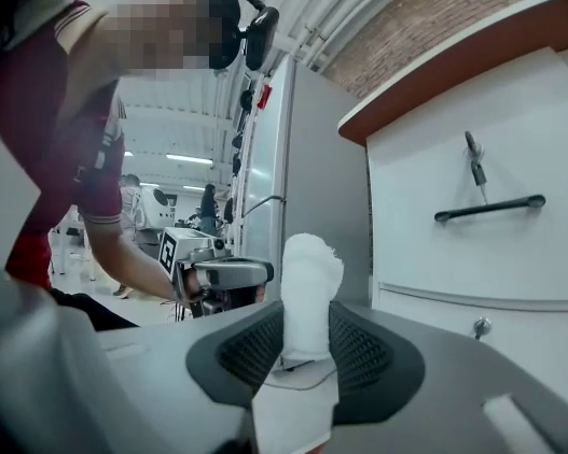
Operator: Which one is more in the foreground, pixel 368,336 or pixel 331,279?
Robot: Pixel 368,336, it seems.
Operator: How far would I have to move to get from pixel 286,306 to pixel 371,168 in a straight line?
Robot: Roughly 0.262 m in a straight line.
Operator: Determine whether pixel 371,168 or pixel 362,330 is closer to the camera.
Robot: Pixel 362,330 is nearer the lens.
